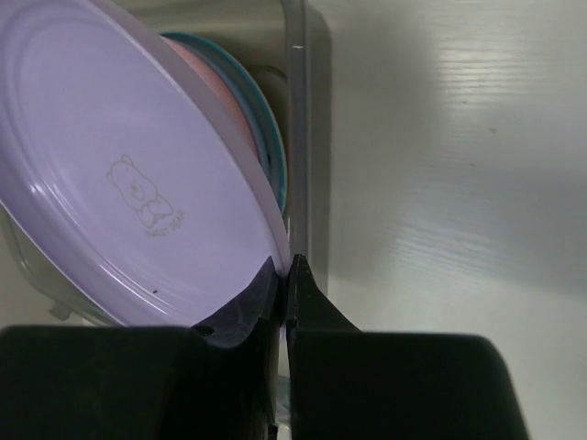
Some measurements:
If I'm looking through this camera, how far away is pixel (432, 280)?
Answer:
It's about 262 millimetres away.
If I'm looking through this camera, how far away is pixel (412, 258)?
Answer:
It's about 265 millimetres away.
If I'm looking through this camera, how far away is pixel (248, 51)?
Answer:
It's about 275 millimetres away.
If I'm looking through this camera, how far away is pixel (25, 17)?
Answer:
It's about 134 millimetres away.
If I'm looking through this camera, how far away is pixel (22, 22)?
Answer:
It's about 136 millimetres away.
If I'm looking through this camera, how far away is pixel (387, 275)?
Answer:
It's about 280 millimetres away.
